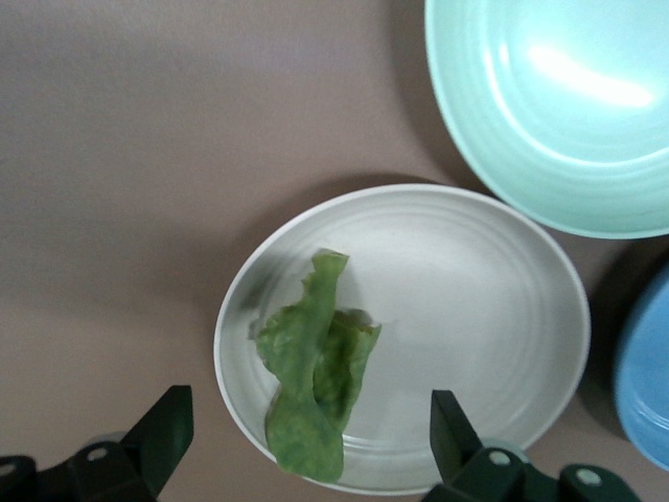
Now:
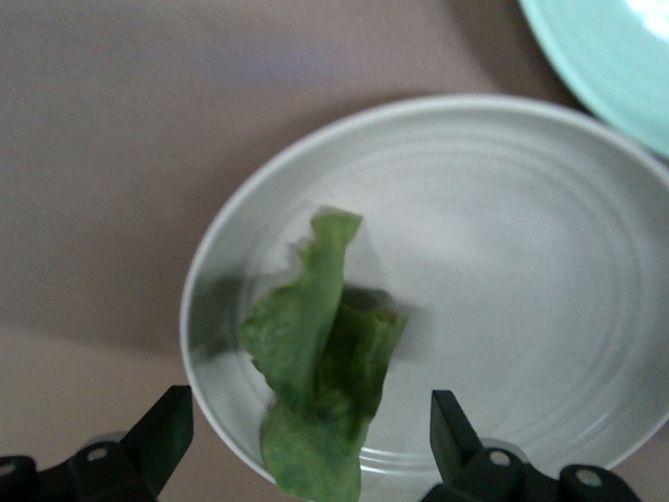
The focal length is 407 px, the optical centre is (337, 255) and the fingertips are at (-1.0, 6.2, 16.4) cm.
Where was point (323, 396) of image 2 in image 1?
[319, 386]
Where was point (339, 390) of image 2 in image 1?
[330, 382]
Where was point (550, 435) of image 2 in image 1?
[489, 422]
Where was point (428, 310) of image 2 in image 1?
[395, 324]
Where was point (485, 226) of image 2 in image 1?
[436, 264]
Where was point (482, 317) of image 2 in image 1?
[435, 330]
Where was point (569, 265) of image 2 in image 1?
[496, 293]
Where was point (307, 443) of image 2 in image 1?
[306, 424]
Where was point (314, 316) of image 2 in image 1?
[314, 327]
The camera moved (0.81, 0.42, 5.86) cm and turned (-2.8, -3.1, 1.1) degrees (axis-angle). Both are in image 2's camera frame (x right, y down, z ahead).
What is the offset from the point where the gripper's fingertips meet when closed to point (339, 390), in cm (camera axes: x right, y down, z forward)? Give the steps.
Same point in image 1: (330, 382)
Lens distortion: small
Corrected for the turn = (330, 382) rotated by (2.8, 3.1, -1.1) degrees = (354, 360)
Shift in y = 360 - 390 = -30 px
Pixels from centre = 360 - 255 = 105 px
Depth = (focal length * move down - pixels from centre * move ahead) / shift = (407 * 0.42 - 105 * 5.86) / (-30) = (170.94 - 615.3) / (-30) = -444.36 / (-30) = 14.8 cm
Right of the camera = (x - centre x) * depth / focal length = (339 - 337) * 14.8 / 407 = 0.1 cm
Down from the camera = (y - centre y) * depth / focal length = (390 - 255) * 14.8 / 407 = 4.9 cm
From the fingertips = (right, down, depth) - fingertips = (0.1, 4.9, 14.8) - (-1.0, 6.2, 16.4) = (1.1, -1.3, -1.6) cm
If I closed now, would that point be between the fingertips? maybe
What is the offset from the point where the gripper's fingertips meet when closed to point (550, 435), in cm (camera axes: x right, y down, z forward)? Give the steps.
Same point in image 1: (489, 422)
Lens distortion: small
Corrected for the turn = (489, 422) rotated by (2.8, 3.1, -1.1) degrees = (515, 399)
Shift in y = 399 - 435 = -36 px
Pixels from centre = 399 - 255 = 144 px
Depth = (focal length * move down - pixels from centre * move ahead) / shift = (407 * 0.42 - 144 * 5.86) / (-36) = (170.94 - 843.84) / (-36) = -672.9 / (-36) = 18.7 cm
Right of the camera ≈ 9.9 cm
Down from the camera ≈ 8.4 cm
From the fingertips = (right, down, depth) - fingertips = (9.9, 8.4, 18.7) - (-1.0, 6.2, 16.4) = (10.9, 2.2, 2.3) cm
If I closed now, would that point be between the fingertips? no
